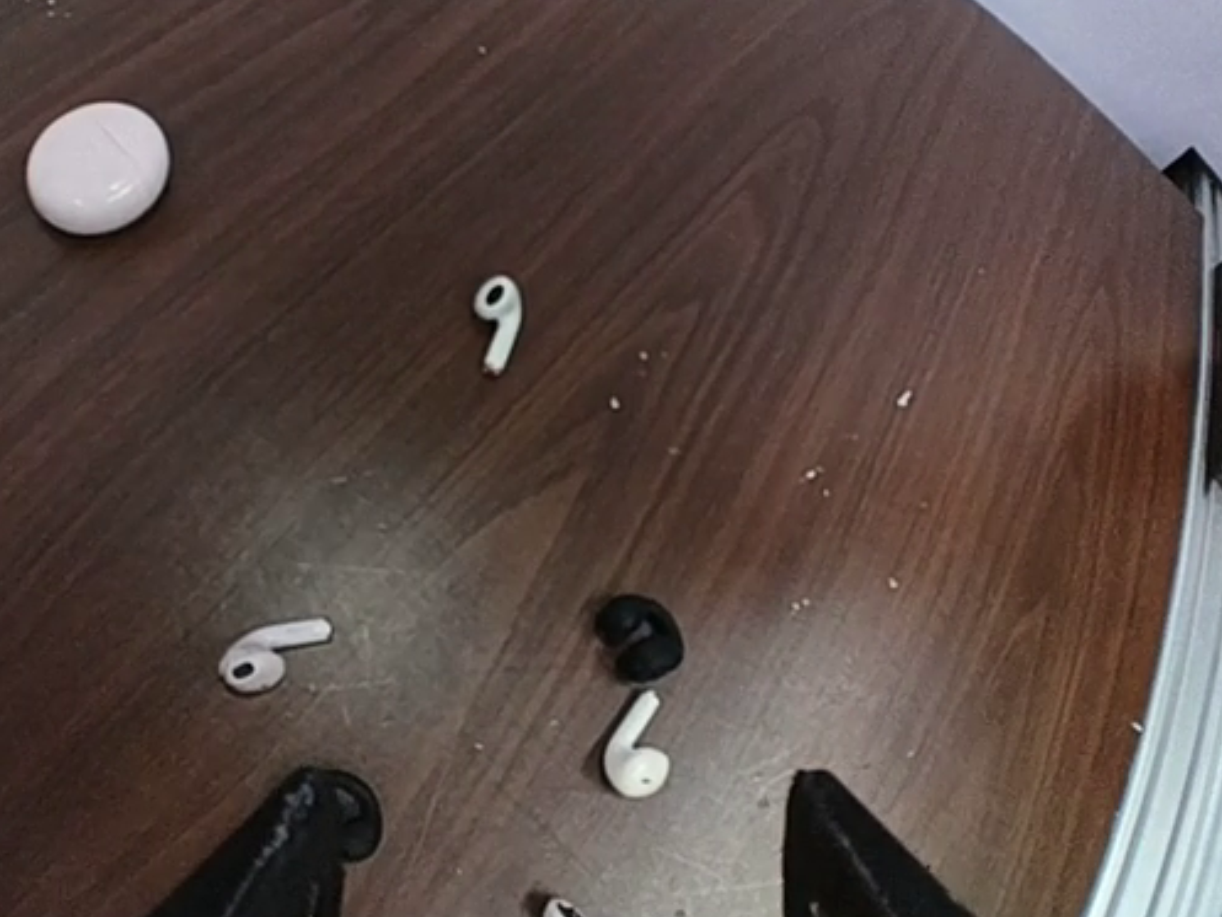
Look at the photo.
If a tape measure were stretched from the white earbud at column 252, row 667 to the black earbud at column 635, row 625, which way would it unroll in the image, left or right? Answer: right
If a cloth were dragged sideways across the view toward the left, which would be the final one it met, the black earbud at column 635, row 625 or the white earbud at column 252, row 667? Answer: the white earbud
